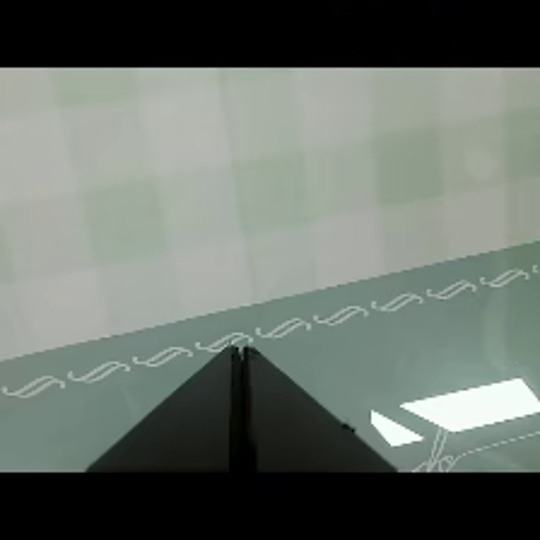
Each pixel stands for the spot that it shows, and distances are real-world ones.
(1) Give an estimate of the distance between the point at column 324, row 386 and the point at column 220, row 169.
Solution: 5.6 inches
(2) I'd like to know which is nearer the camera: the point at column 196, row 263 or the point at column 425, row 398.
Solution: the point at column 196, row 263
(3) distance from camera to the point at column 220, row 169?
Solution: 11.9 inches
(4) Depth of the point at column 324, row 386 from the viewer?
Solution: 13.7 inches
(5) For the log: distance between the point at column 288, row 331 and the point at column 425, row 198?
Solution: 4.3 inches
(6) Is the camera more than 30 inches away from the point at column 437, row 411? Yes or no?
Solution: no
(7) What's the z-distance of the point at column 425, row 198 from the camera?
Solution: 13.0 inches
